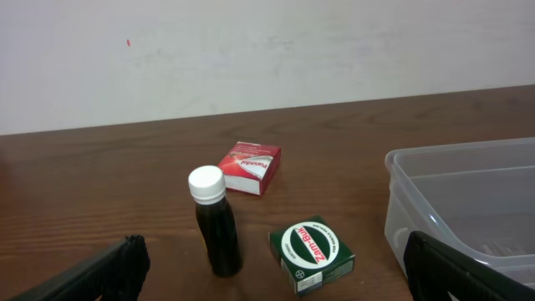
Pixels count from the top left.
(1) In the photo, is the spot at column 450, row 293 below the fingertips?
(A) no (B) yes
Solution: B
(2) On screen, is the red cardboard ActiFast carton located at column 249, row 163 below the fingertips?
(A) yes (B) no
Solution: B
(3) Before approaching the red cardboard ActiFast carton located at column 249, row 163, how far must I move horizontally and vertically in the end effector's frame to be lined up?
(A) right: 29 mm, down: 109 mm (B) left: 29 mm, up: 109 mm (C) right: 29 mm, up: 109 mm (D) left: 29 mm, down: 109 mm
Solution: D
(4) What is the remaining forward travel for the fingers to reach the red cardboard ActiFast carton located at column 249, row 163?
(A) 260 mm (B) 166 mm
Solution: A
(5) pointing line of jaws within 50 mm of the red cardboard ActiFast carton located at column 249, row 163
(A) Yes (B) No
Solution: B
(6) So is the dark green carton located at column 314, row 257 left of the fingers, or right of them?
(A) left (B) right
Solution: B
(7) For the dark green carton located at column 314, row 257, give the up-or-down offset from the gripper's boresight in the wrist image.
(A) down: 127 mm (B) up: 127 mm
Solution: A
